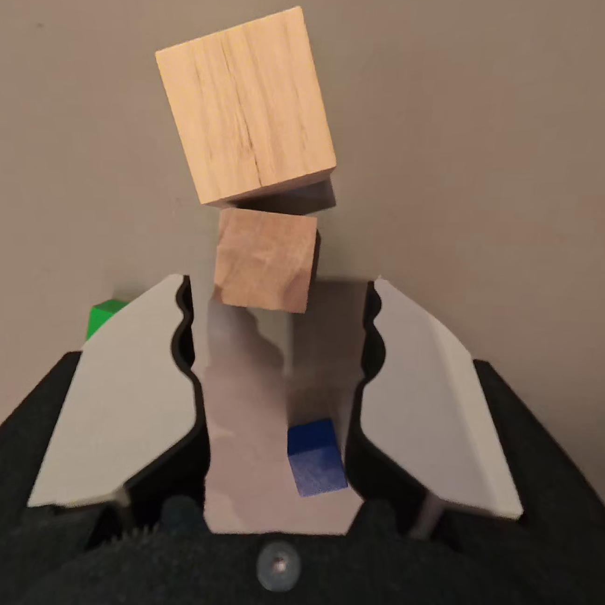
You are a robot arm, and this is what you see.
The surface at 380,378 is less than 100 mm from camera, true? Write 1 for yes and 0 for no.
1
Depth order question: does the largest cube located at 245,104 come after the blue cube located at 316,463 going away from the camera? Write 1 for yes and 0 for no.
0
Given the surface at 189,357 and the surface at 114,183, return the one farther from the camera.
Comparing the surface at 189,357 with the surface at 114,183, the object at greater depth is the surface at 114,183.
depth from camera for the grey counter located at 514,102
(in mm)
The depth at the grey counter located at 514,102 is 177 mm.
